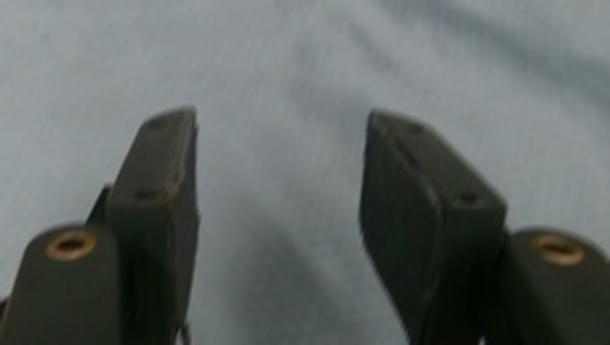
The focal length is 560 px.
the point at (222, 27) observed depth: 16.0 cm
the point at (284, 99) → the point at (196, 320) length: 6.2 cm
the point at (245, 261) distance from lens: 12.9 cm
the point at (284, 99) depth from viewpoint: 15.0 cm
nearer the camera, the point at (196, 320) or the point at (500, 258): The point at (500, 258)
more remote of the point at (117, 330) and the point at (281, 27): The point at (281, 27)
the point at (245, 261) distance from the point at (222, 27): 7.1 cm
